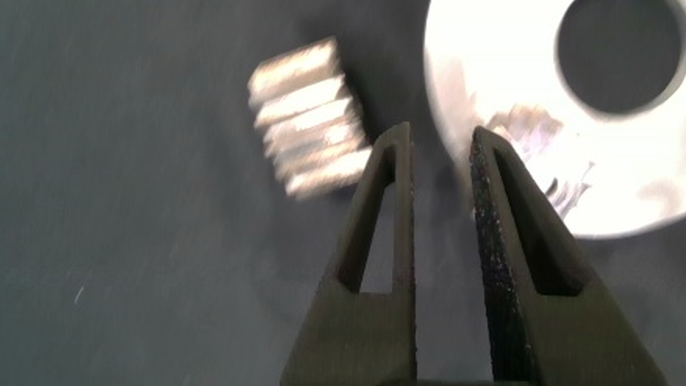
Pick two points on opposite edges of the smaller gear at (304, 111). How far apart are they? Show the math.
Actual span ≈ 4.7 cm
Edge pixels: (283, 54), (334, 189)
Apparent span = √((334 − 283)² + (189 − 54)²) = 144 px
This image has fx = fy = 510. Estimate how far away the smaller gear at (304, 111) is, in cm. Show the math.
Distance from the camera = focal length × actual span ÷ apparent span = 510 × 4.7 ÷ 144 = 16.6 cm
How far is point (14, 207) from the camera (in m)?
0.186
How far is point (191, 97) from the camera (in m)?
0.179
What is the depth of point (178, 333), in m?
0.202
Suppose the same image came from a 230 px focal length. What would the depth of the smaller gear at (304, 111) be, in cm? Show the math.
Distance from the camera = focal length × actual span ÷ apparent span = 230 × 4.7 ÷ 144 = 7.5 cm
